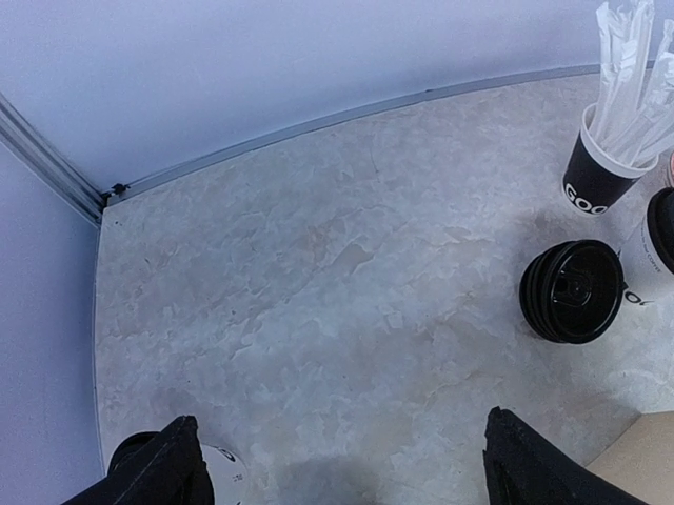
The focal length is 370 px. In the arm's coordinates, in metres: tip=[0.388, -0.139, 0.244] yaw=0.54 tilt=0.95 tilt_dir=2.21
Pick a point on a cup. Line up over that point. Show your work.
Cup: pixel (223, 470)
Where the gripper would land: (379, 434)
Gap right in the picture ≈ -0.122 m
Gap up in the picture ≈ -0.032 m
Picture right, in the arm's axes = (cos(yaw), sin(yaw)) = (cos(0.54), sin(0.54)) = (0.858, 0.514)
Picture up, in the arm's axes = (-sin(yaw), cos(yaw)) = (-0.514, 0.858)
Move = gap right · picture right + gap up · picture up = -0.122 · (0.858, 0.514) + (-0.032) · (-0.514, 0.858) = (-0.088, -0.090) m
Goal = tip + move = (0.388, -0.139) + (-0.088, -0.090) = (0.300, -0.229) m
Length of the move = √((-0.088)² + (-0.090)²) = 0.126 m
Lined up before moving (within 0.02 m)? 0.126 ≥ 0.02, so no
